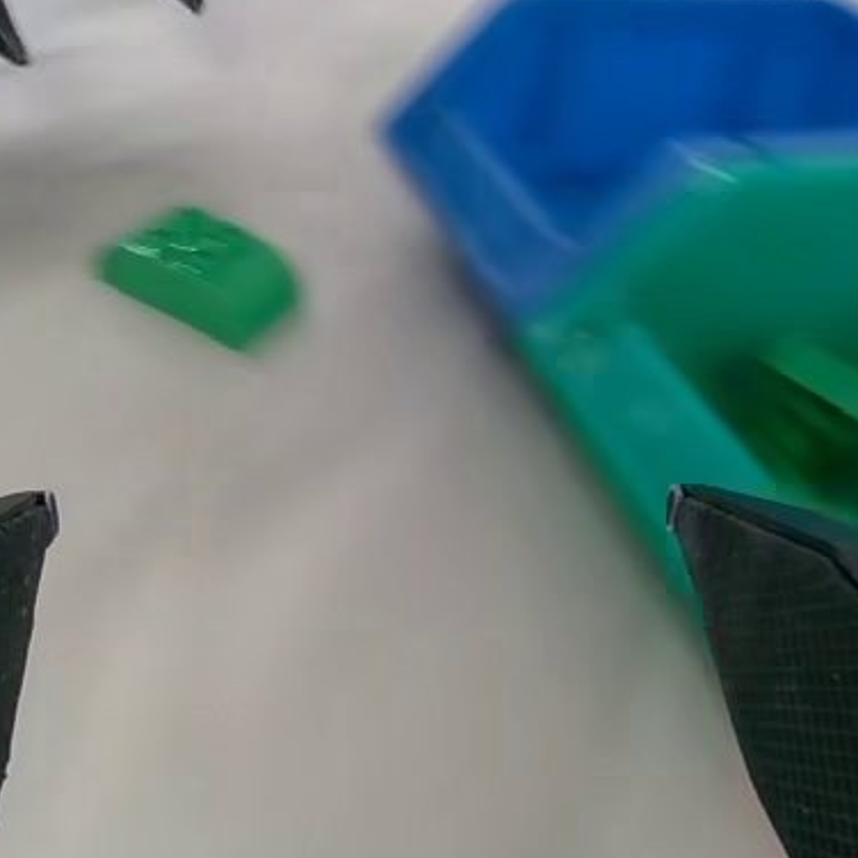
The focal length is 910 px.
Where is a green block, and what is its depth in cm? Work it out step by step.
Pixel: (192, 265)
Edges: (134, 236), (286, 314)
Span in pixels = sqrt((286 - 134)**2 + (314 - 236)**2) = 171 px
Physical span ~ 5.2 cm
Distance from the camera = focal length * physical span / span in pixels = 910 * 5.2 / 171 = 27.7 cm
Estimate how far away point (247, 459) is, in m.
0.24
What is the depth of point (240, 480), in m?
0.23
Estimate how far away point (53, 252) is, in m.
0.29
